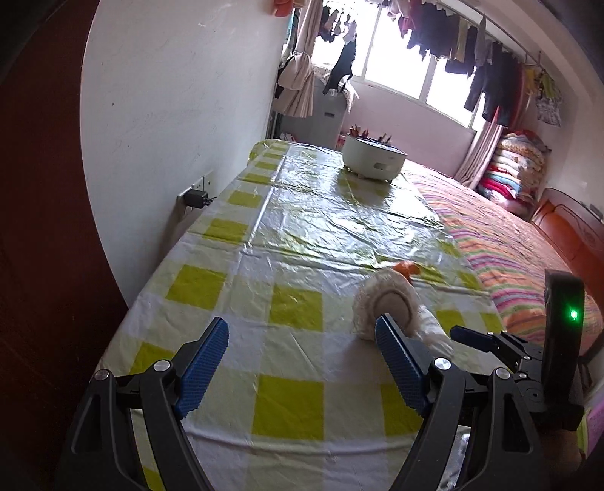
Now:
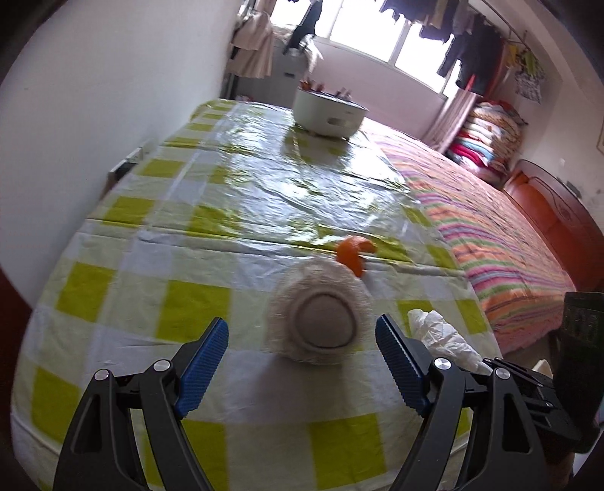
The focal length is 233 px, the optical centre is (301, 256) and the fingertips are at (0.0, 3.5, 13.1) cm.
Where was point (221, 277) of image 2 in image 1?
[312, 285]
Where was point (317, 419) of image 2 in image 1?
[386, 383]
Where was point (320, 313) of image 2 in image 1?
[390, 304]
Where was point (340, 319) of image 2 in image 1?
[402, 310]
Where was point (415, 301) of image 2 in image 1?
[449, 311]
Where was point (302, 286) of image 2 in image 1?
[377, 287]
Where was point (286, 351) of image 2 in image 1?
[366, 332]
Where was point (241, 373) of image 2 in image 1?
[333, 348]
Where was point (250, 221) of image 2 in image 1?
[326, 248]
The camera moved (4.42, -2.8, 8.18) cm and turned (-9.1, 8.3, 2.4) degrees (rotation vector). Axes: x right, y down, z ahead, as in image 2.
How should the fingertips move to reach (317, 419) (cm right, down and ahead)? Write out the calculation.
Same point in image 1: (386, 383)
Lens distortion: too large to triangulate
Depth by eye ~ 13.3 cm
Right of the camera ~ 1.1 cm
Down from the camera ~ 11.4 cm
From the fingertips = (right, down, depth) - fingertips = (1.1, 11.4, 13.3) - (0.0, 3.5, 13.1) = (1.1, 7.9, 0.2) cm
Is that point where the fingertips would close? no
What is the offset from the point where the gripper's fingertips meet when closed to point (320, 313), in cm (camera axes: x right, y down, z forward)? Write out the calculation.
Same point in image 1: (390, 304)
Lens distortion: too large to triangulate
Depth by eye ~ 15.1 cm
Right of the camera = (x - centre x) * depth / focal length = (320 - 301) * 15.1 / 233 = 1.2 cm
Down from the camera = (y - centre y) * depth / focal length = (313 - 256) * 15.1 / 233 = 3.7 cm
From the fingertips = (right, down, depth) - fingertips = (1.2, 3.7, 15.1) - (0.0, 3.5, 13.1) = (1.2, 0.2, 2.0) cm
Is that point where the fingertips would close? no
